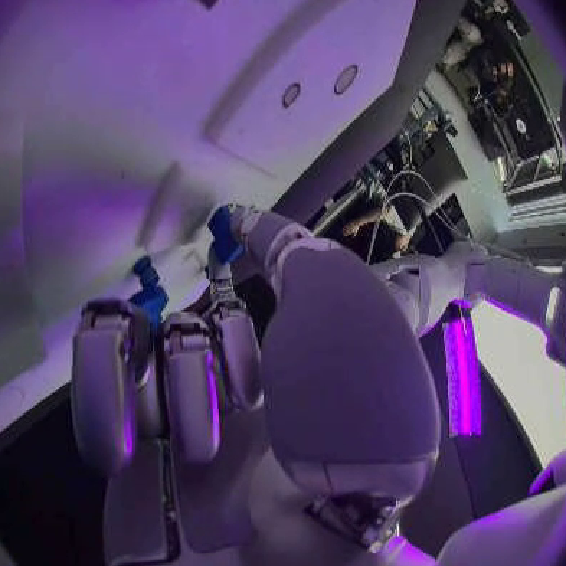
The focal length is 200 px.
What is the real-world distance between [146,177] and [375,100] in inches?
9.02

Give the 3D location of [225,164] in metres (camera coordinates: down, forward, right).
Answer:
(-0.057, 0.107, -0.034)

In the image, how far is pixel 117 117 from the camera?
4.1cm

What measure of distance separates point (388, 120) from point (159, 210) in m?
0.366

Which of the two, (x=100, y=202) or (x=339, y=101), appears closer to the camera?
(x=100, y=202)

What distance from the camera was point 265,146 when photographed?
0.116 m

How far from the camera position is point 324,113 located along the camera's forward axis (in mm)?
129

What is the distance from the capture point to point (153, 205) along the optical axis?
85 millimetres

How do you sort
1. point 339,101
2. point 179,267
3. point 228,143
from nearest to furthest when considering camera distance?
1. point 228,143
2. point 339,101
3. point 179,267

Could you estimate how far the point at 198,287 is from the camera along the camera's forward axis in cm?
27.3

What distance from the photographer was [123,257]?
0.092 metres

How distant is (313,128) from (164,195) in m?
0.119

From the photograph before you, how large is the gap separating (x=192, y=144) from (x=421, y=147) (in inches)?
57.65

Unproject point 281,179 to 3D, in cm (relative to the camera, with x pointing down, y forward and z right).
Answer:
(-8.2, 18.4, -0.1)

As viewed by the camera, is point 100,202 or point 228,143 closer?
point 100,202

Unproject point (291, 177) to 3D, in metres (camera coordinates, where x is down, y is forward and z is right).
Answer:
(-0.090, 0.199, 0.010)

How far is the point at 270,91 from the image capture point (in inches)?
3.09

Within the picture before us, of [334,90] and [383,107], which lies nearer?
[334,90]

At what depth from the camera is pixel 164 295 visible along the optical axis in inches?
6.53

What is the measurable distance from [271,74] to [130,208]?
0.272 feet

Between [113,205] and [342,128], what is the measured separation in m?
0.209

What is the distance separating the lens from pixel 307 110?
113 mm

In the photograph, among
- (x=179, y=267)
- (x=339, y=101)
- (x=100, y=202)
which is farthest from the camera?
(x=179, y=267)
